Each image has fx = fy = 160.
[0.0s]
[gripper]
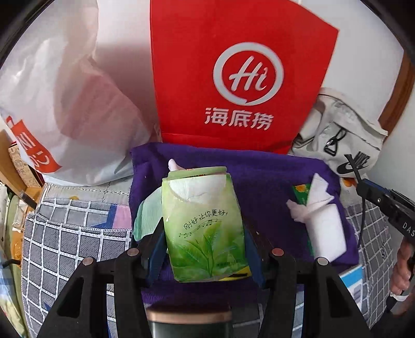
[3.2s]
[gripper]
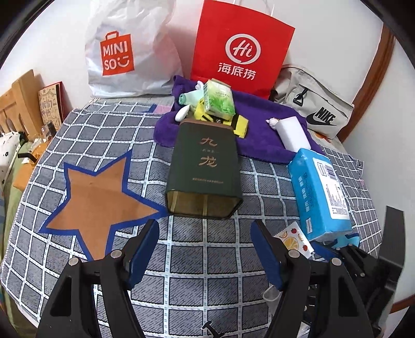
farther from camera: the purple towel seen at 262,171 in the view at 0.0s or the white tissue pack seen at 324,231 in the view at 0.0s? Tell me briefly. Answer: The purple towel.
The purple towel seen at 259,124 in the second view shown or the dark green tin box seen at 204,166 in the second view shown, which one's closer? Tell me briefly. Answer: It's the dark green tin box.
